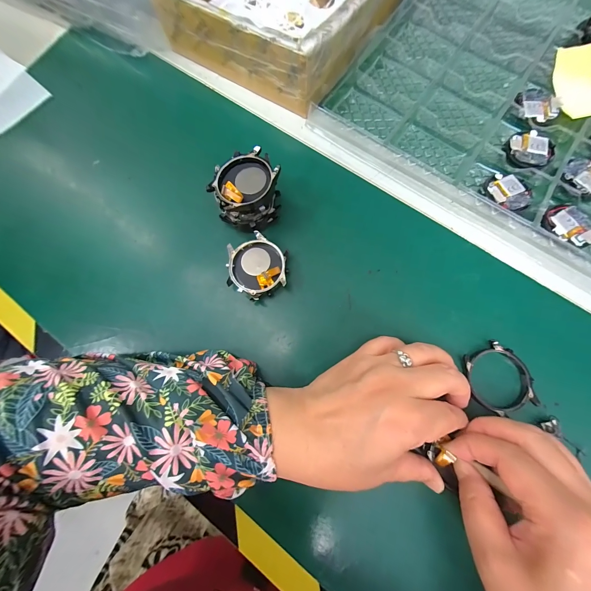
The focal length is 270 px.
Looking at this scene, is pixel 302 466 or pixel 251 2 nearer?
pixel 302 466

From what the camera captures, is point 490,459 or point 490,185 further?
point 490,185

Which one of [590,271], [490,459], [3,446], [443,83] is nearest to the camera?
[3,446]

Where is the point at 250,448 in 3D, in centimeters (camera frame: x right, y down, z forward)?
(-2.6, 8.7, 15.3)

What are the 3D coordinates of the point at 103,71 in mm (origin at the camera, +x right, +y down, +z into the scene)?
(-237, -277, 331)

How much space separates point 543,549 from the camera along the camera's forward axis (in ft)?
0.433

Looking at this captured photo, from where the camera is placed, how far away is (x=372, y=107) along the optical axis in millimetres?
274

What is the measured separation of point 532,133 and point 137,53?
1.381 ft

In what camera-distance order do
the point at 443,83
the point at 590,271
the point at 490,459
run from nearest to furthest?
the point at 490,459
the point at 590,271
the point at 443,83

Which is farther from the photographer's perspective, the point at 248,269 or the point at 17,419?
the point at 248,269

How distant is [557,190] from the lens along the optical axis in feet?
0.813

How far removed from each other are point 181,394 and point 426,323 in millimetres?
191

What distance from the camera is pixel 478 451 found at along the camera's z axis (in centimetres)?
16.8

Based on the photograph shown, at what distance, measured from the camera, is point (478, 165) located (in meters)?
0.254

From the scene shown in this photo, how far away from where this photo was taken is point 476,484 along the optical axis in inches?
6.66

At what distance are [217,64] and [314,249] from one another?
0.227 m

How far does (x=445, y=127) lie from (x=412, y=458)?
0.991 ft

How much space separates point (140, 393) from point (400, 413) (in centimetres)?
15.4

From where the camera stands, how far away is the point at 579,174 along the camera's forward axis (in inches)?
9.76

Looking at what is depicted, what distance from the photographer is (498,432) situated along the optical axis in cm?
17.4

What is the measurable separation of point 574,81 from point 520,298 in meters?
0.234

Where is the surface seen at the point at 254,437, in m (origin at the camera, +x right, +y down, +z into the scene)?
(-0.024, 0.083, 0.158)

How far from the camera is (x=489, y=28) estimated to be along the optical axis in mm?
302
